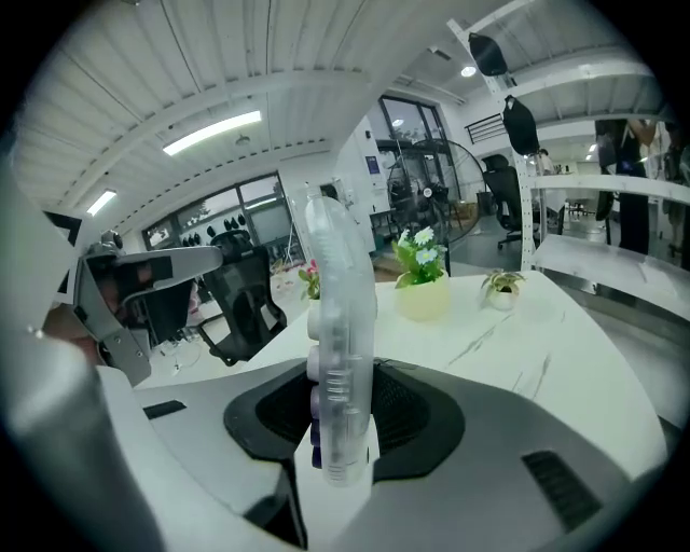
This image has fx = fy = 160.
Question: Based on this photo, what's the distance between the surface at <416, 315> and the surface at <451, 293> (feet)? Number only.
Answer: 0.4

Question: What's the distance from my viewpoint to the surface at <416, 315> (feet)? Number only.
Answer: 1.0

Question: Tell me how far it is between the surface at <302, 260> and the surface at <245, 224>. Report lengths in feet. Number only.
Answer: 4.8

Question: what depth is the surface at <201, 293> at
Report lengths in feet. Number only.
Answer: 8.9

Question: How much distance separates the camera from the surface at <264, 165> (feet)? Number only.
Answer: 8.7

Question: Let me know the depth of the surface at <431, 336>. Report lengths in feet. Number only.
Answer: 0.9

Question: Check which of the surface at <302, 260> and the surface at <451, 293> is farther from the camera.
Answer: surface at <302, 260>

